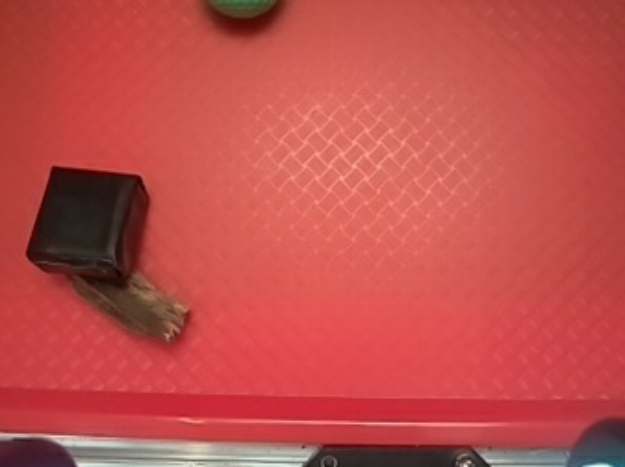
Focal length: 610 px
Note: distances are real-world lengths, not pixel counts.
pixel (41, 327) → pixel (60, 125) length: 10.2 centimetres
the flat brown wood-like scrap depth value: 28.4 centimetres
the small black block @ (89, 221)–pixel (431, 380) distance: 17.3 centimetres
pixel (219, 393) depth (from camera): 28.9 centimetres
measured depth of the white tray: no white tray in this image
